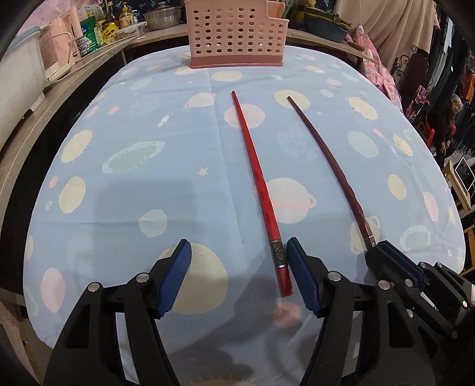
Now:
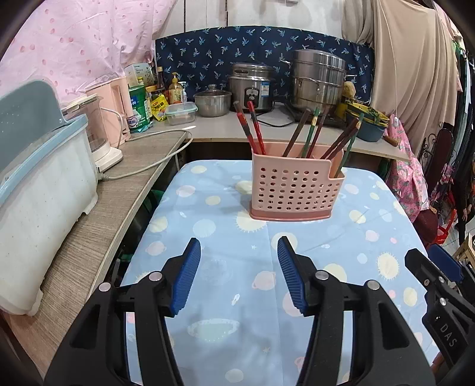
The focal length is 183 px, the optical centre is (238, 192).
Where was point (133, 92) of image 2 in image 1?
[83, 22]
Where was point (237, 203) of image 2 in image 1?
[178, 63]
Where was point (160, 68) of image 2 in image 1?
[110, 3]
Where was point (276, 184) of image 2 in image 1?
[211, 23]
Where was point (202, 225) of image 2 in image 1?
[139, 82]
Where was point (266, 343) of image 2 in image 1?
[202, 161]
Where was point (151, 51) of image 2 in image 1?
out of view
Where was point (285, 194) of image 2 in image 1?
[222, 33]
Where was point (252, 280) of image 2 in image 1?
[185, 102]
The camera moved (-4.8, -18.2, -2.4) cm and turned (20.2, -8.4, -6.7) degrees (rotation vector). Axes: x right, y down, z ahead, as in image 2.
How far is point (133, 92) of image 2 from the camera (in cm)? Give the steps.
Same point in image 1: (83, 22)
Lens distortion: too large to triangulate
Depth by eye: about 56.9 cm
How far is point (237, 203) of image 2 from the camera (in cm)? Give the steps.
Same point in image 1: (178, 63)
Lens distortion: too large to triangulate
Depth by eye: about 41.2 cm
